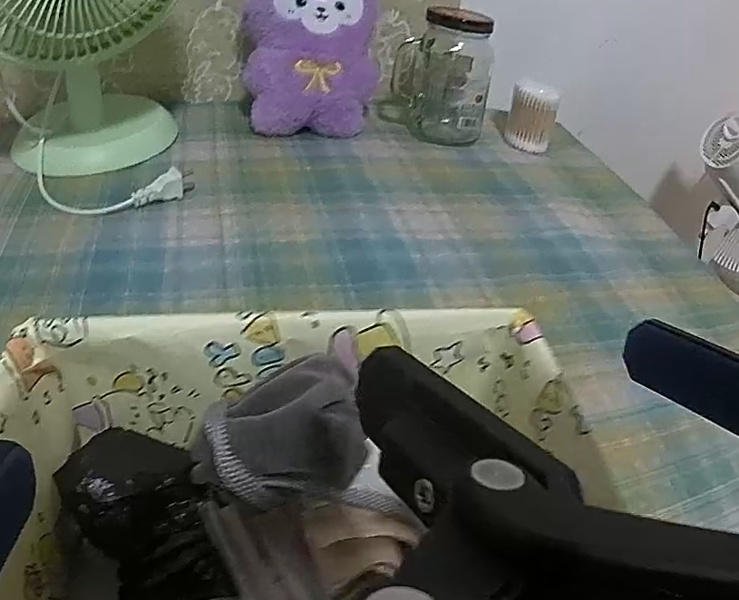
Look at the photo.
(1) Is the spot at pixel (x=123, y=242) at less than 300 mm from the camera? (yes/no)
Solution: No.
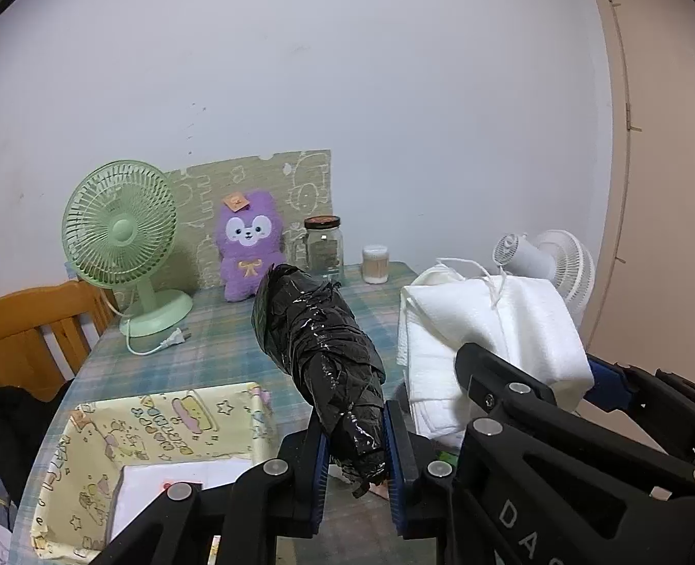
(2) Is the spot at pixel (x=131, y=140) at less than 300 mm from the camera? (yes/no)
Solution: No.
